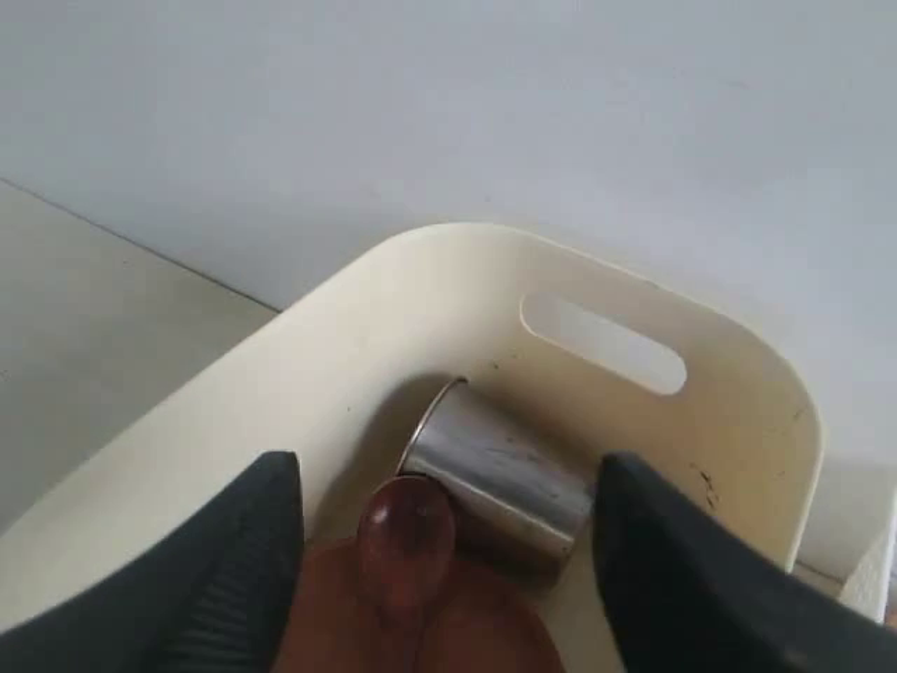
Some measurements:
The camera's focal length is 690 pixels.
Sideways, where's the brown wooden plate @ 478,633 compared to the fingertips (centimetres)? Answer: Right by 1.3 cm.
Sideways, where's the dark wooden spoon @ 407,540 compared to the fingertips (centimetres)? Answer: Left by 1.6 cm.
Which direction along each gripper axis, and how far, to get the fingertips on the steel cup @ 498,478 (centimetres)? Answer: Right by 2.3 cm / down by 10.0 cm / forward by 15.3 cm.
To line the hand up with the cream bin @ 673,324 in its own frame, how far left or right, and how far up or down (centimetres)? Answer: Right by 8.9 cm / down by 2.7 cm.
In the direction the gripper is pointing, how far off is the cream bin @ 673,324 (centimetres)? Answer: About 14.9 cm.
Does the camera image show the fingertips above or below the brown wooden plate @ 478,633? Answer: Above.
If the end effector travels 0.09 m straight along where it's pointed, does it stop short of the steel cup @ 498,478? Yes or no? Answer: Yes.
